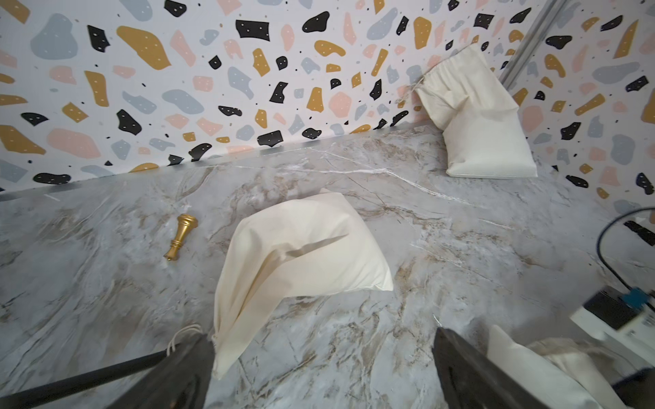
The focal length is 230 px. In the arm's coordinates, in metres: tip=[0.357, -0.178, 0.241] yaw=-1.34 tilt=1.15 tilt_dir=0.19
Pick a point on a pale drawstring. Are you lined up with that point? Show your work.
Pale drawstring: at (192, 328)
Going straight down, the gripper lands at: (306, 387)
Offset right in the picture ≈ -0.148 m
Offset up in the picture ≈ 0.056 m
Picture right, in the arm's axes = (cos(yaw), sin(yaw)) = (cos(-1.34), sin(-1.34)) = (0.229, -0.973)
Picture up, in the arm's axes = (-sin(yaw), cos(yaw)) = (0.973, 0.229)
Move = offset right · picture right + offset up · picture up = -0.148 · (0.229, -0.973) + 0.056 · (0.973, 0.229) = (0.021, 0.157) m
Goal = tip + move = (0.357, -0.178) + (0.021, 0.157) = (0.378, -0.021) m
Distance to move = √(0.021² + 0.157²) = 0.158 m
Lined up (within 0.02 m)? 0.158 ≥ 0.02, so no
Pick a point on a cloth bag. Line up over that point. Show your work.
Cloth bag: at (303, 249)
Going straight down, the gripper lands at: (306, 387)
Offset right in the picture ≈ -0.011 m
Offset up in the picture ≈ 0.123 m
Picture right, in the arm's axes = (cos(yaw), sin(yaw)) = (cos(-1.34), sin(-1.34)) = (0.229, -0.973)
Picture up, in the arm's axes = (-sin(yaw), cos(yaw)) = (0.973, 0.229)
Move = offset right · picture right + offset up · picture up = -0.011 · (0.229, -0.973) + 0.123 · (0.973, 0.229) = (0.117, 0.039) m
Goal = tip + move = (0.357, -0.178) + (0.117, 0.039) = (0.474, -0.139) m
Distance to move = √(0.117² + 0.039²) = 0.123 m
Lined up before moving (within 0.02 m)? 0.123 ≥ 0.02, so no
